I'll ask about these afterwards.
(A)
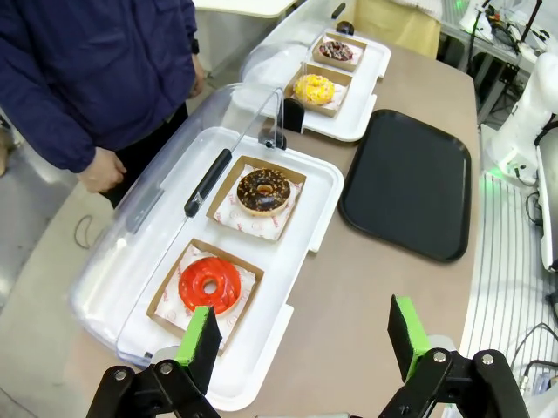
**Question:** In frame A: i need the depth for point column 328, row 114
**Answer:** ~67.5 centimeters

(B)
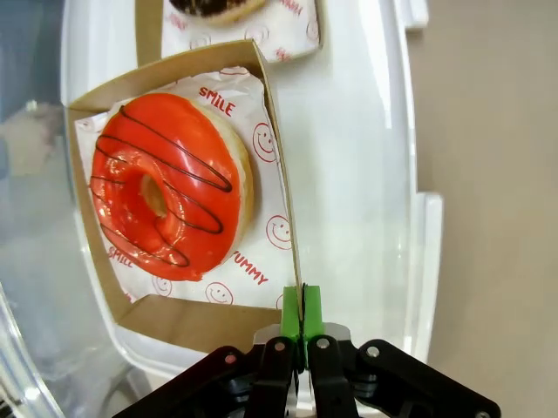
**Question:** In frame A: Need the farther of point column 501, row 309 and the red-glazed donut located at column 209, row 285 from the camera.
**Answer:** Point column 501, row 309

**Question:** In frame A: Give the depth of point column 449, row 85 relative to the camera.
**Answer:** ~80.2 centimeters

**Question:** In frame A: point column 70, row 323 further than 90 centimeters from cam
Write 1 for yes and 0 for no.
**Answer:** 1

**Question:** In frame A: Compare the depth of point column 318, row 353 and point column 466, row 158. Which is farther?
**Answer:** Point column 466, row 158

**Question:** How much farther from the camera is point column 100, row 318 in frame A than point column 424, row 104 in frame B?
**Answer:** 26.2 centimeters

